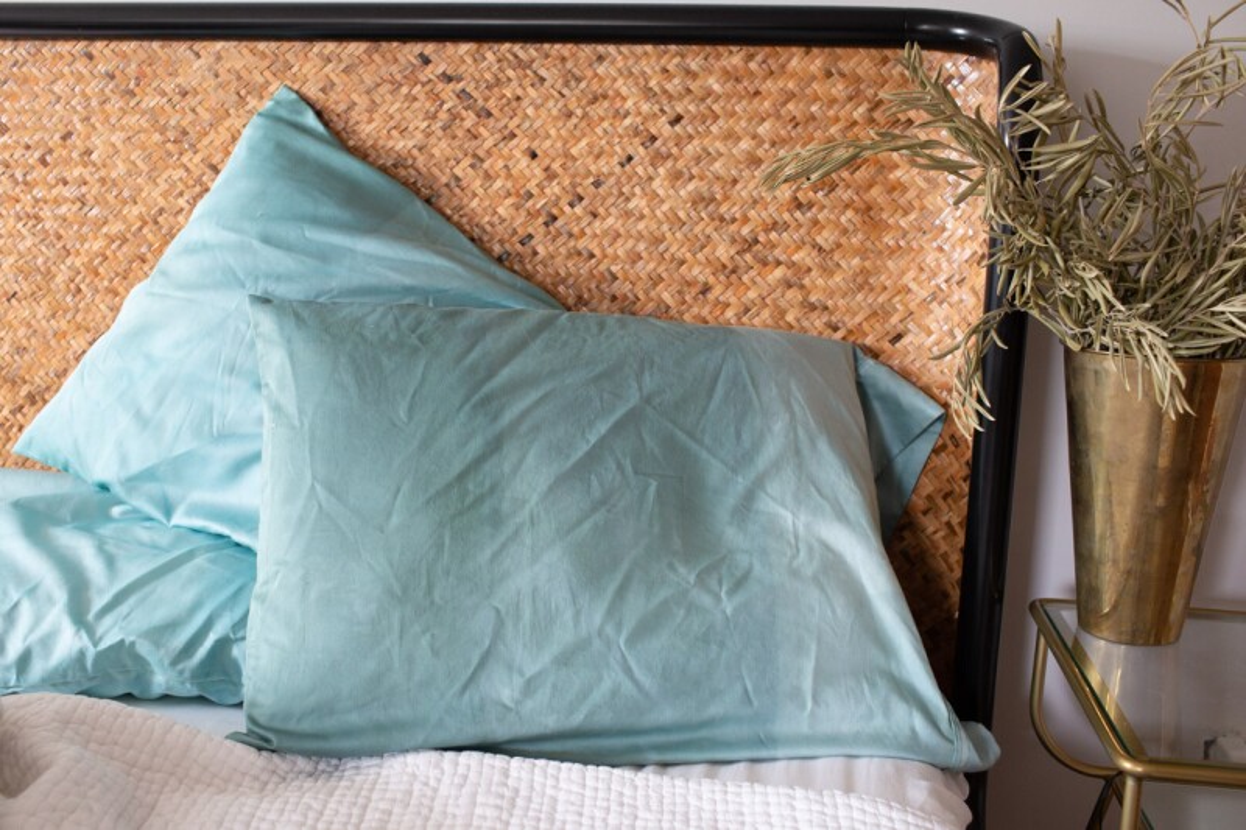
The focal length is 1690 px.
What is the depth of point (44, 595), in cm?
173.8
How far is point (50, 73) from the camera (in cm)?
206.2
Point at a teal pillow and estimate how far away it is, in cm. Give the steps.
Pixel: (575, 542)
Opposite edges: (270, 486), (905, 611)
Apparent span = sqrt((905 - 270)^2 + (611 - 486)^2) = 647 px
Real span: about 63.0 cm
Distance from the camera = focal length * real span / apparent span = 1690 * 63.0 / 647 = 164.6 cm
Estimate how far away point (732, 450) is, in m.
1.72
